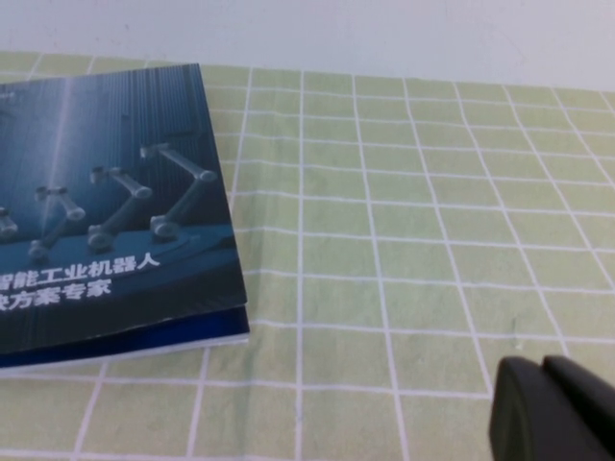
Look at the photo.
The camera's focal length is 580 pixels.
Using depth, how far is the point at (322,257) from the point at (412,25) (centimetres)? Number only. 29.9
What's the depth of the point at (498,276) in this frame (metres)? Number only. 0.375
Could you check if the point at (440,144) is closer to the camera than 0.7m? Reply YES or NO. YES
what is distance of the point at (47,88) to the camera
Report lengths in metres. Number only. 0.480
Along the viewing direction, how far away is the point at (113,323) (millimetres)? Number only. 299
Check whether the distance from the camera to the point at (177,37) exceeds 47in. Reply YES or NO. NO
